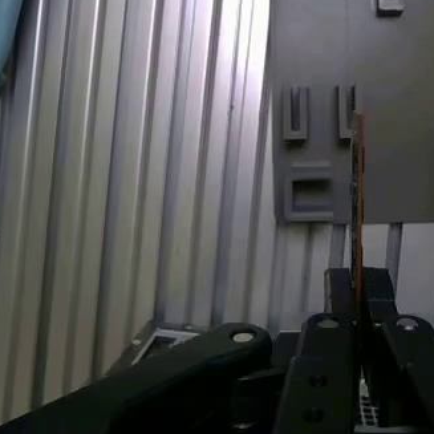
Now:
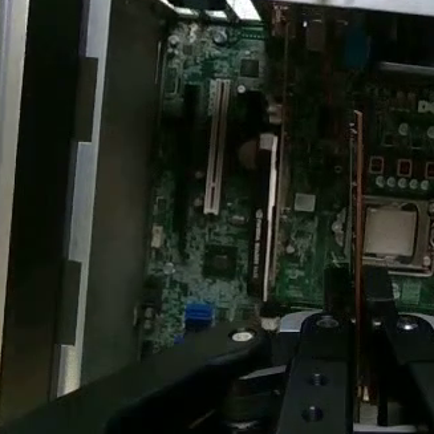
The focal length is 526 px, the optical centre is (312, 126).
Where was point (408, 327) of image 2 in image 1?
on the gripper
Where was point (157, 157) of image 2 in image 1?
out of view
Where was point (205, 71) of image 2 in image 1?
hidden
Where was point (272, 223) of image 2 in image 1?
out of view
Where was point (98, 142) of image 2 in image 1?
out of view
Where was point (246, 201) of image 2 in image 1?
out of view
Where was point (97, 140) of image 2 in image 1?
out of view
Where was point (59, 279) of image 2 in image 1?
out of view
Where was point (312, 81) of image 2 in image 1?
hidden
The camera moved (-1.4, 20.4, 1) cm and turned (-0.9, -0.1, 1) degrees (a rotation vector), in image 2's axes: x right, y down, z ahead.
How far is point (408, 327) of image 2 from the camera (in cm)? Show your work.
Same point in image 1: it moves with the camera, so can't triangulate
Depth by eye ≈ 11.8 cm
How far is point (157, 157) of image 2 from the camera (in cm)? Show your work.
Same point in image 1: out of view, so can't triangulate
Depth by eye ≈ 34.6 cm
